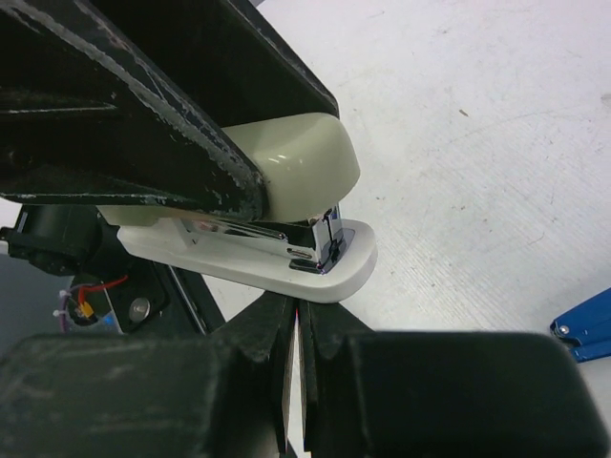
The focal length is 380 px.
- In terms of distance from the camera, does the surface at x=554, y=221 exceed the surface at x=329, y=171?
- yes
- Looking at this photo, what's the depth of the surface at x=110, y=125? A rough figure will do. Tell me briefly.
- Close to 8 centimeters.
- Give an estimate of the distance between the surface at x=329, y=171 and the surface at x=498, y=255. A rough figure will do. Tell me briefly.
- The distance is about 31 centimeters.
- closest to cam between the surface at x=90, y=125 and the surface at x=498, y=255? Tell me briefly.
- Closer: the surface at x=90, y=125
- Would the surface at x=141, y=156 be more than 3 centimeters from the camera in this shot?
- yes
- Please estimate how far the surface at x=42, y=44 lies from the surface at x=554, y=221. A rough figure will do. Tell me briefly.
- Best guess: 38 centimeters.
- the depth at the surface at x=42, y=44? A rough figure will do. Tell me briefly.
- Maybe 7 centimeters.
